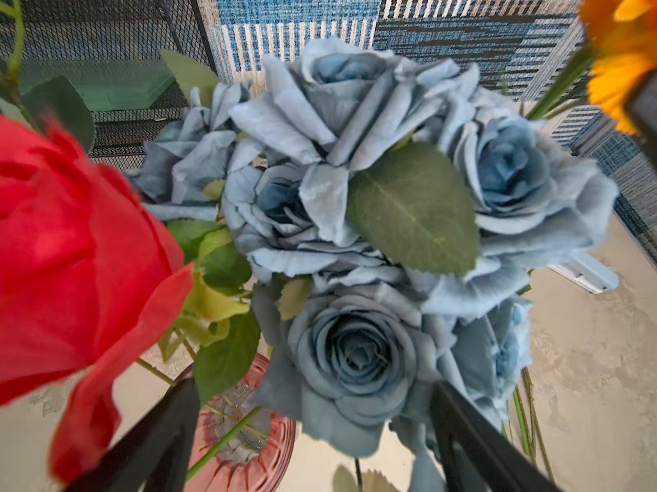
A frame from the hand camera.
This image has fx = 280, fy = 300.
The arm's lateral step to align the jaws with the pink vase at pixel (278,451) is 3.1 cm left.
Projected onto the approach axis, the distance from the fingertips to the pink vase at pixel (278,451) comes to 4.6 cm.
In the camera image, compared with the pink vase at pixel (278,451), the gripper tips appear higher.
